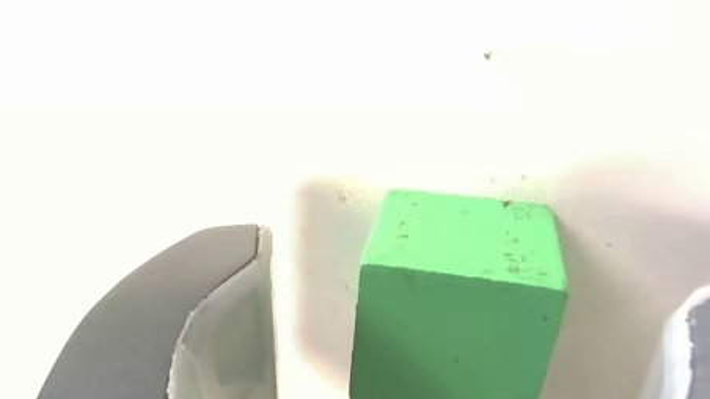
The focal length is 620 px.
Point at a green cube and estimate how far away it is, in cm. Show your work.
Pixel: (464, 280)
Endpoints: (361, 289), (558, 328)
Size in the image = sqrt((558 - 361)**2 + (328 - 289)**2) = 201 px
Real size ~ 3.8 cm
Depth = focal length * real size / size in the image = 620 * 3.8 / 201 = 11.7 cm
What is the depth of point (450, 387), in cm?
12.9
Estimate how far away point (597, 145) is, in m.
0.136
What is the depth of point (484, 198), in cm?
14.9
